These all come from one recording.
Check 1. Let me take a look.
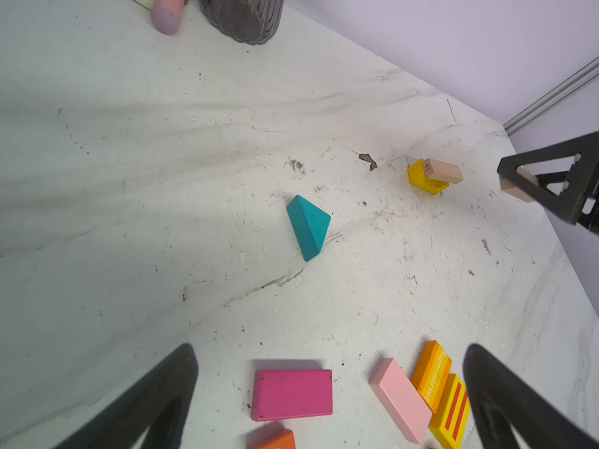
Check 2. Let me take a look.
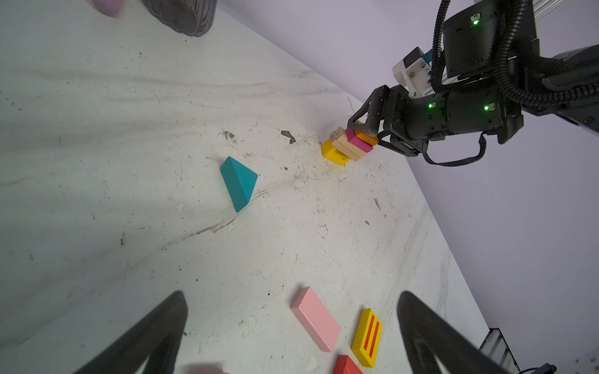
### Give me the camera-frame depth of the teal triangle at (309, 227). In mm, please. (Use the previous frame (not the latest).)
253 mm

